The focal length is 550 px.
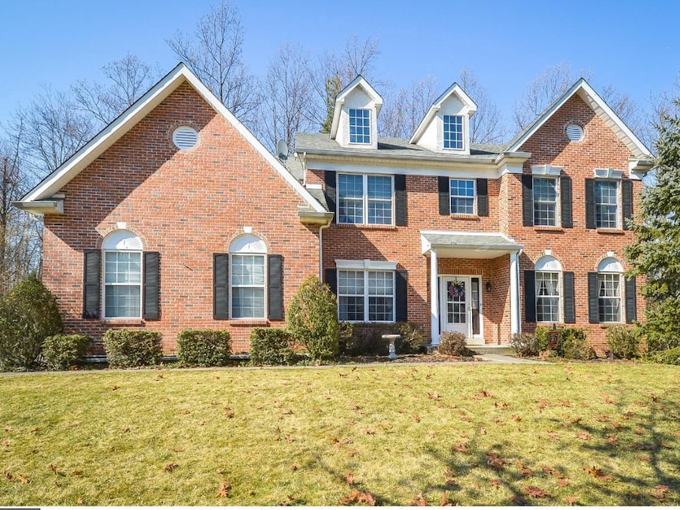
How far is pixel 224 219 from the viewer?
1433cm

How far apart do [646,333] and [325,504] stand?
41.3ft

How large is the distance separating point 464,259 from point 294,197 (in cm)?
630

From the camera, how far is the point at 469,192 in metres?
17.8

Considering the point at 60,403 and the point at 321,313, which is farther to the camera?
the point at 321,313

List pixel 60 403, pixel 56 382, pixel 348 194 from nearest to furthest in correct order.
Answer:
pixel 60 403, pixel 56 382, pixel 348 194

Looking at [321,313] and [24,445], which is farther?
[321,313]

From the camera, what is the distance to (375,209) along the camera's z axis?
1710 cm

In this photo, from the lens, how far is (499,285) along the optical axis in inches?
685

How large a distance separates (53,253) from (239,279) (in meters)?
4.52

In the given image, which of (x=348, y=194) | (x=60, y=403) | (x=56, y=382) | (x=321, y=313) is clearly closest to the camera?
(x=60, y=403)

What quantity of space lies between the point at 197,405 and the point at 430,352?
8.78 metres

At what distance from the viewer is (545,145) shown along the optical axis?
17462 millimetres

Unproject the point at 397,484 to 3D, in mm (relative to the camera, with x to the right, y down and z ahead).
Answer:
(585, 2317, 5630)

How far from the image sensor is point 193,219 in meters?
14.2

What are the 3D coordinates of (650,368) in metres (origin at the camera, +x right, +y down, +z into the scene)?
(7.25, 2.65, 12.86)

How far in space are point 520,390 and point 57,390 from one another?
25.9 ft

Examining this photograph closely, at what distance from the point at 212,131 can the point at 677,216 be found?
12.3 metres

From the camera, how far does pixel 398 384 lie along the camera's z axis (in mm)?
9830

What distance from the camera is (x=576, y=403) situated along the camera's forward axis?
28.2 feet

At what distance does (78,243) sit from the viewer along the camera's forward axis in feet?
44.9

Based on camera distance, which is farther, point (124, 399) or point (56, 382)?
point (56, 382)

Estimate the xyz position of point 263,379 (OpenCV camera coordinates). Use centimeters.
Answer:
(-143, 232, 1035)
